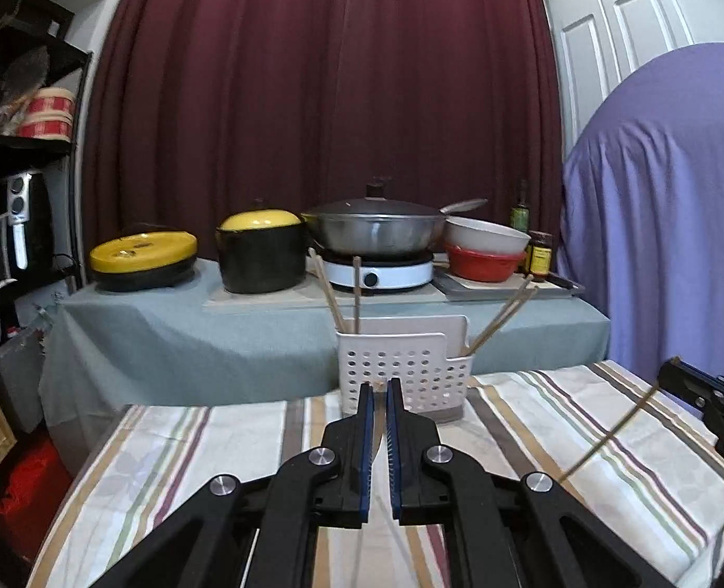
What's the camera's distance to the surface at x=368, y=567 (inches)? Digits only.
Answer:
8.4
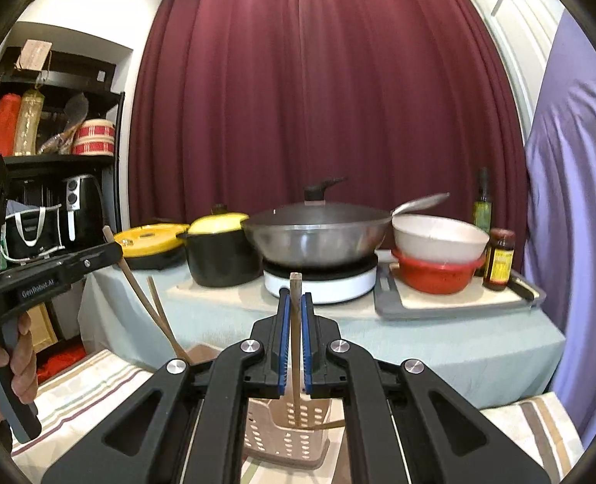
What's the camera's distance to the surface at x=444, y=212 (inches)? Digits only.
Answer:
29.0
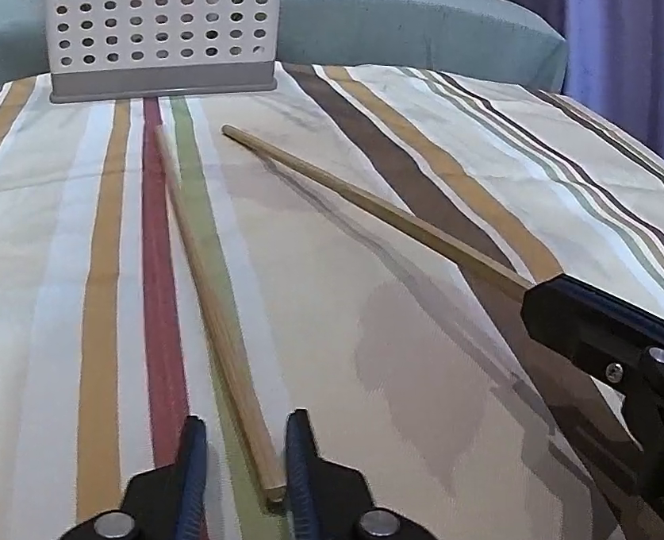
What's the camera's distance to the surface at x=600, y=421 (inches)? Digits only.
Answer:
6.0
